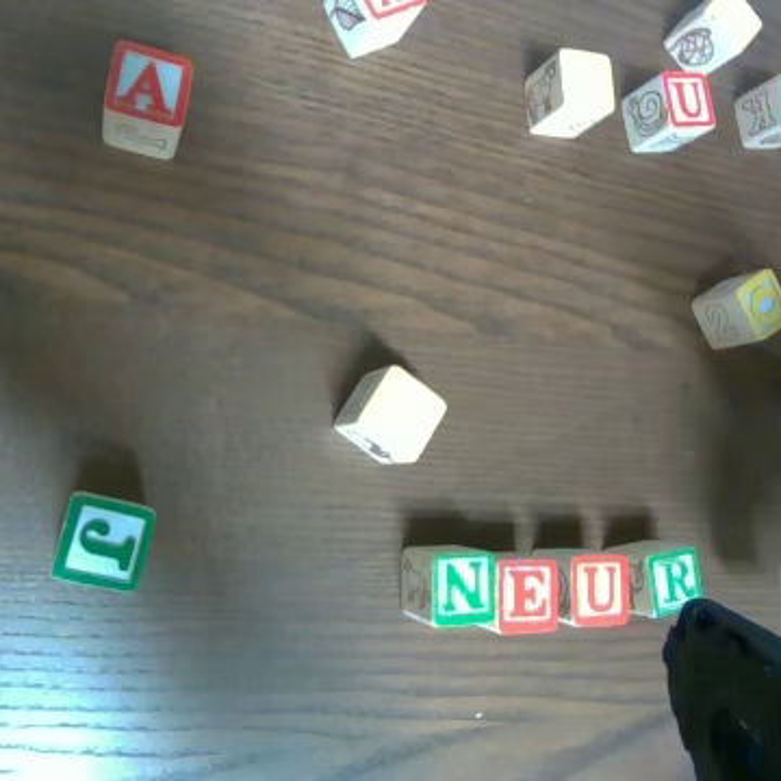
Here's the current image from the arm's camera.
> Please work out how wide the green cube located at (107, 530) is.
2.9 cm
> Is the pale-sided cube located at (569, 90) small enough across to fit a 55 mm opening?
yes
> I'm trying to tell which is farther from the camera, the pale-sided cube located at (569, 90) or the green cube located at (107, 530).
the pale-sided cube
